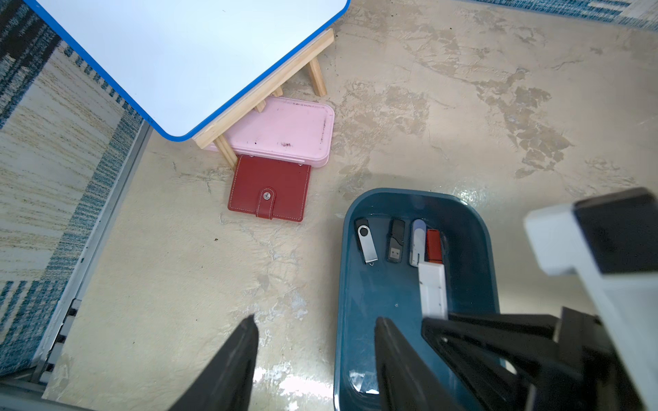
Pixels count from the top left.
(1) What's the distance from my viewpoint to the red flash drive seen at (x=433, y=233)? A rough figure will do.
Solution: 310 mm
(2) Quick one: is the red flash drive seen at (x=433, y=233) leftward of the tool tip? Return a boolean.
Solution: false
